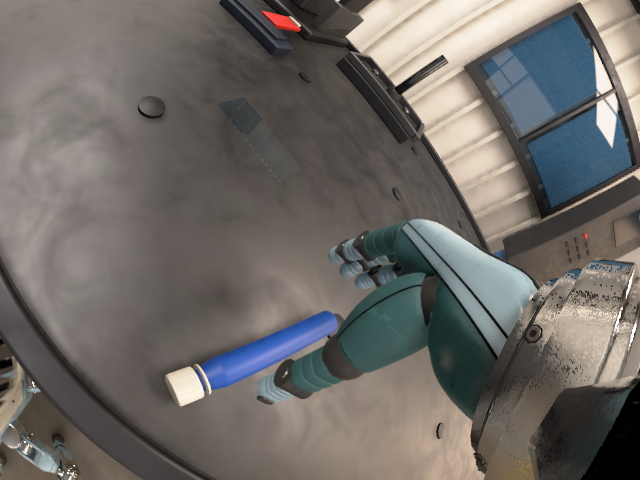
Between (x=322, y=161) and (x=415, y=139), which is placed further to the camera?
(x=415, y=139)

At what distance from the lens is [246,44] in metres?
0.350

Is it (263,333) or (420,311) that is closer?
(420,311)

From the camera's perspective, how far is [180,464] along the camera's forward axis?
0.102 metres

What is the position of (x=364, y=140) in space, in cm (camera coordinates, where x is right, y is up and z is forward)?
(8.6, 19.2, 49.0)

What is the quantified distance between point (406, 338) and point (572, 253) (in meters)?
2.055

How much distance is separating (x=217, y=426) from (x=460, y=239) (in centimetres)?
18.7

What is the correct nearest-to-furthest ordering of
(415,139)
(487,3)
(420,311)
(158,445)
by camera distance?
(420,311), (158,445), (415,139), (487,3)

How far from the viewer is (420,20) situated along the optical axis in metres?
1.543

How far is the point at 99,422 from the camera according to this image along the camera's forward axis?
0.273 feet

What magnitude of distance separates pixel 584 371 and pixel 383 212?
16.17 inches

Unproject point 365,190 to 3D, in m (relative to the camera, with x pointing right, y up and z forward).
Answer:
(0.071, 0.077, 0.409)

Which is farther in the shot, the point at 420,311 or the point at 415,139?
the point at 415,139

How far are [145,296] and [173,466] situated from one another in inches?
4.35

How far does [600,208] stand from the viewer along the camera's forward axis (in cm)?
106.2

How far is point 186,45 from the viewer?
0.256 meters

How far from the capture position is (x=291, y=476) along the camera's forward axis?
0.159 meters

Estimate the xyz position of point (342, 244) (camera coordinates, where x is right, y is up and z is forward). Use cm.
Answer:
(1.4, -0.3, 17.1)

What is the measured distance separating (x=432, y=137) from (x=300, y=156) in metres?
2.176

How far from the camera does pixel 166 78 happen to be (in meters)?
0.220

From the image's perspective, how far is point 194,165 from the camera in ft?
0.705

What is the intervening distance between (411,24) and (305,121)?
2129 millimetres

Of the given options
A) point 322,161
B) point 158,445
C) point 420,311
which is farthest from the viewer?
point 322,161
